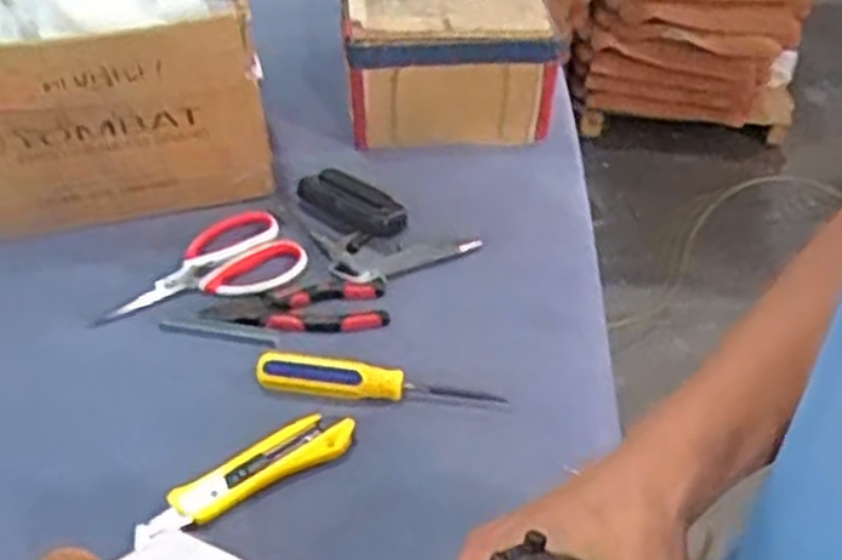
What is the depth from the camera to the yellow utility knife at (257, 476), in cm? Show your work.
Edge pixels: (134, 532), (354, 421)
Real size across the line of sight ~ 17.8 cm
Size in the image = sqrt((354 - 134)**2 + (532 - 421)**2) = 246 px
Focal length ~ 950 px
Distance = focal length * real size / size in the image = 950 * 17.8 / 246 = 68.7 cm
